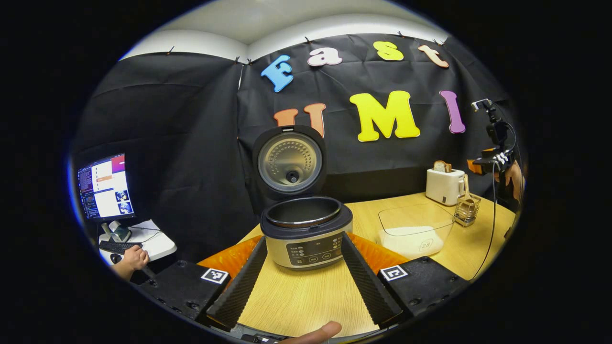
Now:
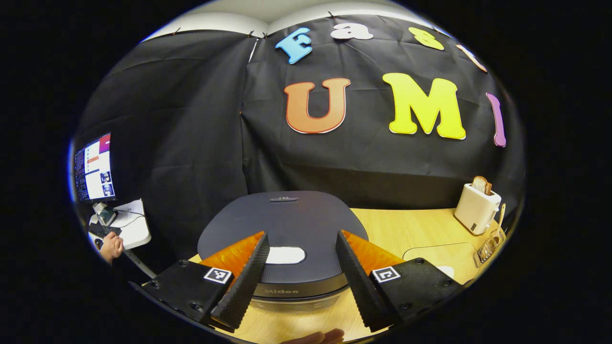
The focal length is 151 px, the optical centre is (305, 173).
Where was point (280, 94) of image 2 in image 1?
[270, 120]
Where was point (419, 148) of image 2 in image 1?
[383, 150]
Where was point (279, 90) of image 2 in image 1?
[270, 117]
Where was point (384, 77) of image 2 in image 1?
[351, 99]
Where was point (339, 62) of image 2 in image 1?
[315, 88]
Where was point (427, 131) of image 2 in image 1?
[387, 135]
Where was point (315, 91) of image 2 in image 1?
[299, 116]
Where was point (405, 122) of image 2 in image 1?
[369, 132]
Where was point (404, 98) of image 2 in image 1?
[366, 113]
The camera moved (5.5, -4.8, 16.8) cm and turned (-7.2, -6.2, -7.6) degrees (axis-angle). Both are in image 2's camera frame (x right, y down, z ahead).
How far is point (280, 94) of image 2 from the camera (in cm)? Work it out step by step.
Match in image 1: (270, 120)
Lens distortion: too large to triangulate
Depth ≈ 64.3 cm
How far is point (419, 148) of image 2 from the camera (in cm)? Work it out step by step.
Match in image 1: (383, 150)
Lens distortion: too large to triangulate
Depth ≈ 42.0 cm
